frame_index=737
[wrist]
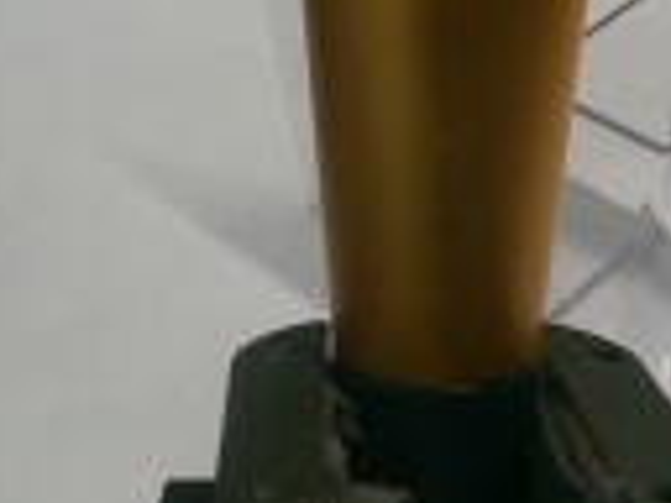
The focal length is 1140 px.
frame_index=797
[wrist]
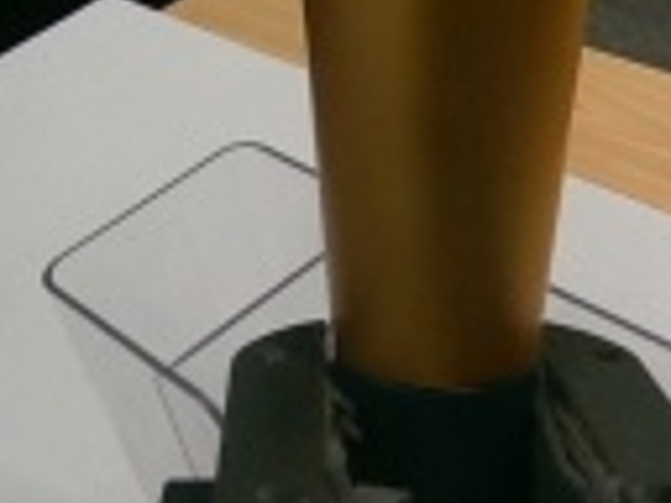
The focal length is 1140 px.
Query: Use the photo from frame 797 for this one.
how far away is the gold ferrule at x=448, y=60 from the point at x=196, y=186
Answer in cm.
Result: Roughly 18.9 cm
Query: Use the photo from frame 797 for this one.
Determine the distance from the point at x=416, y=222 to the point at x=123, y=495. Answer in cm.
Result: Roughly 25.9 cm
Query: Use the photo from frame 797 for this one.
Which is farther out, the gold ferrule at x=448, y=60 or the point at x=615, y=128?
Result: The point at x=615, y=128
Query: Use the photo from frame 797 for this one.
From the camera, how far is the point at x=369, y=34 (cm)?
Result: Roughly 8.0 cm
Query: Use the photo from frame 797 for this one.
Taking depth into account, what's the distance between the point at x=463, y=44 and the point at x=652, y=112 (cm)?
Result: Roughly 40.6 cm
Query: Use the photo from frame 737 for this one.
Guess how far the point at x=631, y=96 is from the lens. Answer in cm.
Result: Roughly 27.5 cm
